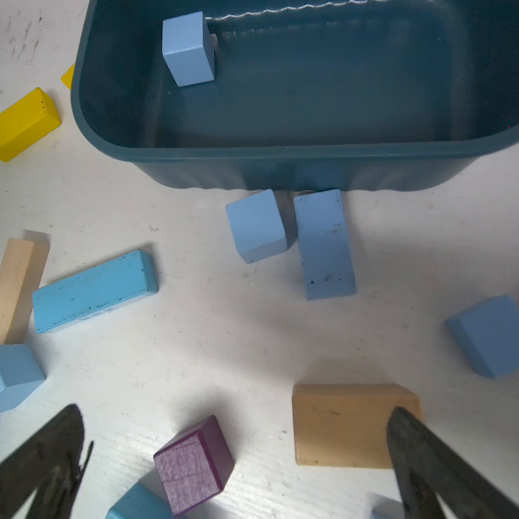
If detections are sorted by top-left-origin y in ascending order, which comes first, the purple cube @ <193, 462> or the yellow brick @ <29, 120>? the yellow brick
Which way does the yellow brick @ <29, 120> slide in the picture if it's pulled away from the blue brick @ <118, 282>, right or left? left
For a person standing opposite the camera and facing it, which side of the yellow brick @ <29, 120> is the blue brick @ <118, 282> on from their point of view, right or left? left
